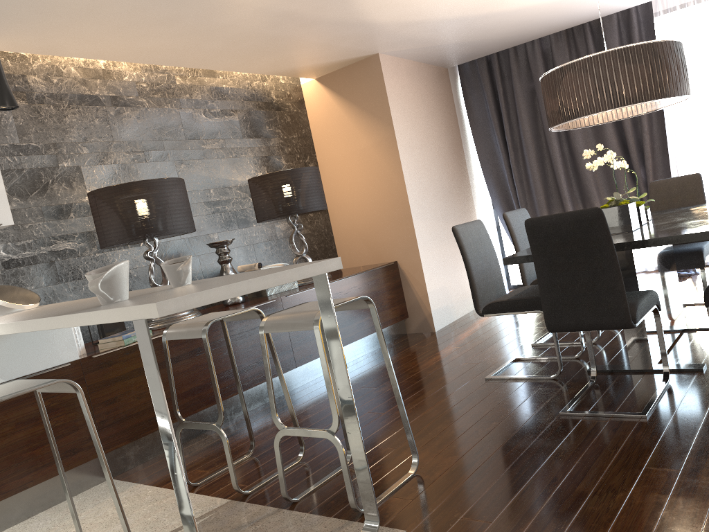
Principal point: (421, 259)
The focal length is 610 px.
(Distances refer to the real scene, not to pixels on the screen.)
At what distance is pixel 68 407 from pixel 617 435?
2726 mm

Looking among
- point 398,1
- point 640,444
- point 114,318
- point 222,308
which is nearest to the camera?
point 114,318

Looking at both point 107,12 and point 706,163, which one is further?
point 706,163

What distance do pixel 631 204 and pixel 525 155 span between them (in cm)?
313

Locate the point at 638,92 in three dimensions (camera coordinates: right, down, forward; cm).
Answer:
(113, -87, 316)

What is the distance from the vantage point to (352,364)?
487 cm

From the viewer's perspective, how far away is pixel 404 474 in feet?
8.61

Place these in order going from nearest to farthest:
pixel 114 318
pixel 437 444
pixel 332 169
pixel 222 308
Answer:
pixel 114 318 < pixel 437 444 < pixel 222 308 < pixel 332 169

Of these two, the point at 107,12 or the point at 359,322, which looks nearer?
the point at 107,12

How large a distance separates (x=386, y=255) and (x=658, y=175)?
2761 millimetres

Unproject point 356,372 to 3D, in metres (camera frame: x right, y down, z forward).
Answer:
(-0.49, 0.85, 4.59)

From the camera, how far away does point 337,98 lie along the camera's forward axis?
562cm

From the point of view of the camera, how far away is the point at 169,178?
12.8ft

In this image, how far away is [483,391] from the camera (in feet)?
11.6

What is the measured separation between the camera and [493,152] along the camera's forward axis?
671 centimetres

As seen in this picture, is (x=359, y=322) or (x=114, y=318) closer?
(x=114, y=318)

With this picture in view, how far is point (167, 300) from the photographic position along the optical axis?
5.39ft

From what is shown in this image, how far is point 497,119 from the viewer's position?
651 cm

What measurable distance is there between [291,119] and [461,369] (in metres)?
2.98

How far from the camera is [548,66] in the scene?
6218mm

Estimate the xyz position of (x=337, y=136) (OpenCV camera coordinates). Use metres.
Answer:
(-0.78, -1.15, 5.70)

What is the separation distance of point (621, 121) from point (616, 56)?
3081 mm

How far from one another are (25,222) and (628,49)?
366 centimetres
